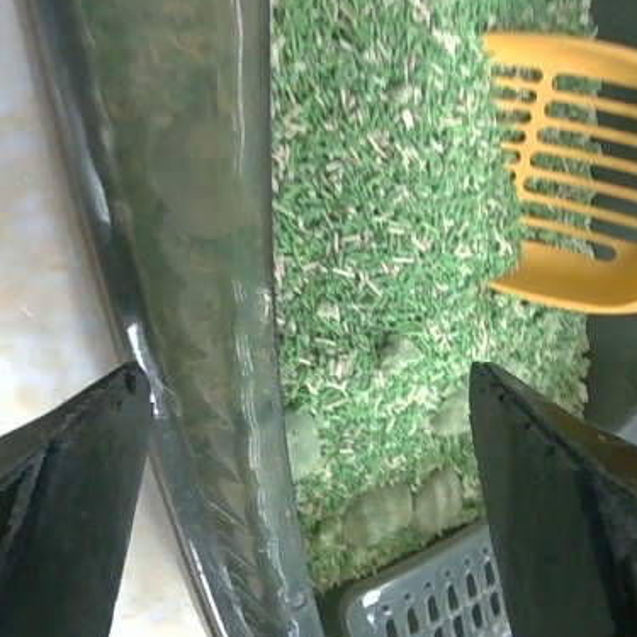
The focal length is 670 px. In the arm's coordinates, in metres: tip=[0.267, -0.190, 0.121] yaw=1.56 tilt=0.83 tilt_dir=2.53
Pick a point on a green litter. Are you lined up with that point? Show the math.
Green litter: pixel (394, 208)
Where the gripper would land if it went straight down: (281, 363)
Gap right in the picture ≈ 0.074 m
Gap up in the picture ≈ 0.030 m
Picture right, in the arm's axes = (cos(yaw), sin(yaw)) = (cos(1.56), sin(1.56)) = (0.011, 1.000)
Picture up, in the arm's axes = (-sin(yaw), cos(yaw)) = (-1.000, 0.011)
Move = gap right × picture right + gap up × picture up = 0.074 × (0.011, 1.000) + 0.030 × (-1.000, 0.011) = (-0.029, 0.074) m
Goal = tip + move = (0.267, -0.190) + (-0.029, 0.074) = (0.238, -0.116) m
Distance to move = √((-0.029)² + 0.074²) = 0.079 m
Lined up (within 0.02 m)? 0.079 ≥ 0.02, so no
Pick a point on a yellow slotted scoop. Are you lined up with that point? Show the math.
Yellow slotted scoop: pixel (625, 145)
Where the gripper would land if it went straight down: (281, 363)
Gap right in the picture ≈ 0.173 m
Gap up in the picture ≈ 0.051 m
Picture right, in the arm's axes = (cos(yaw), sin(yaw)) = (cos(1.56), sin(1.56)) = (0.011, 1.000)
Picture up, in the arm's axes = (-sin(yaw), cos(yaw)) = (-1.000, 0.011)
Move = gap right × picture right + gap up × picture up = 0.173 × (0.011, 1.000) + 0.051 × (-1.000, 0.011) = (-0.049, 0.174) m
Goal = tip + move = (0.267, -0.190) + (-0.049, 0.174) = (0.218, -0.016) m
Distance to move = √((-0.049)² + 0.174²) = 0.181 m
Lined up (within 0.02 m)? 0.181 ≥ 0.02, so no
